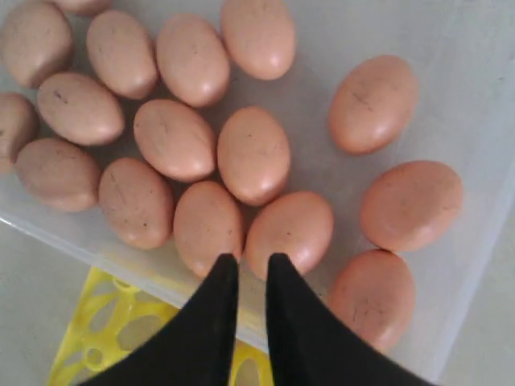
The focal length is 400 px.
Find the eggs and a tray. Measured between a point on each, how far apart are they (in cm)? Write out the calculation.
Eggs: at (253, 155), depth ≈ 20.9 cm
Tray: at (109, 281), depth ≈ 24.0 cm
Offset in the image plane ≈ 11.5 cm
Depth offset = 24.0 − 20.9 = 3.1 cm
Distance = √(offset in the image plane² + depth offset²) = √(11.5² + 3.1²) = 11.9 cm
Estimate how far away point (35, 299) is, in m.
0.279
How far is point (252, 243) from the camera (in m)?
0.219
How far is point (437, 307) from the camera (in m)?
0.241
